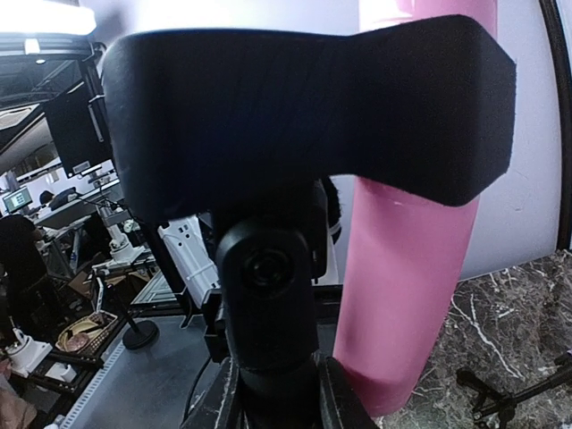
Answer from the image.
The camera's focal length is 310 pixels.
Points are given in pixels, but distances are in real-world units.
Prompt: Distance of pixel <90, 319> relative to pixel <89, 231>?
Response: Straight line: 2.44 metres.

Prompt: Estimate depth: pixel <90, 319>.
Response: Maybe 1.18 metres.

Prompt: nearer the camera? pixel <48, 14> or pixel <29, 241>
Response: Should be pixel <48, 14>.

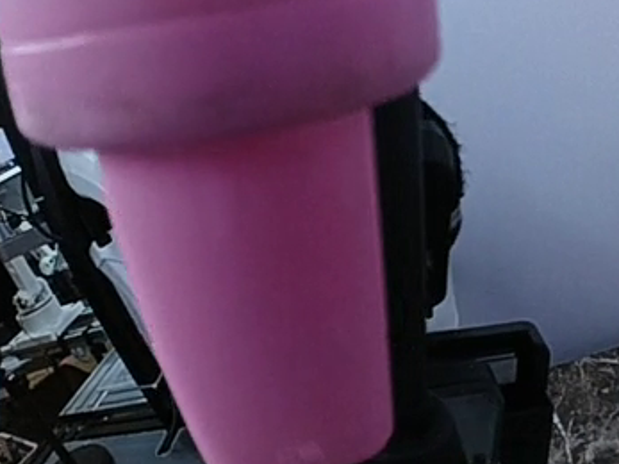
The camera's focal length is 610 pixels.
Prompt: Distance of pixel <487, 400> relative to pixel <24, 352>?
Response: Straight line: 1.37 metres.

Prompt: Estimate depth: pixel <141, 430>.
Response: Maybe 0.85 metres.

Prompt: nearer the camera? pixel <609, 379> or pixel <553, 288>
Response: Should be pixel <609, 379>.

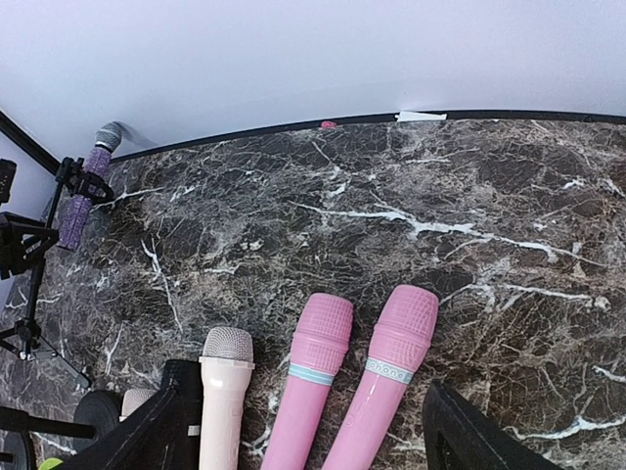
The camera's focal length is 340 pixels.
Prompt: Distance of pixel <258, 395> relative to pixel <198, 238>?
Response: Straight line: 0.20 metres.

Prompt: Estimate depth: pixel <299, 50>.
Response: Maybe 0.35 metres.

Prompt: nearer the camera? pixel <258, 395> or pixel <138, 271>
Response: Should be pixel <258, 395>.

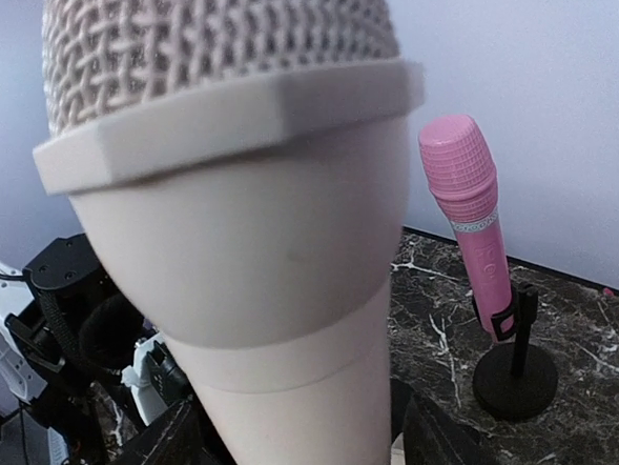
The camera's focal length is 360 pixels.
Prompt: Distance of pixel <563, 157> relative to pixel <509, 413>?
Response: Straight line: 0.35 metres.

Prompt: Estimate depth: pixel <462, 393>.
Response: Maybe 0.39 metres.

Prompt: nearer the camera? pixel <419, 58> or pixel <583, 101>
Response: Should be pixel <583, 101>.

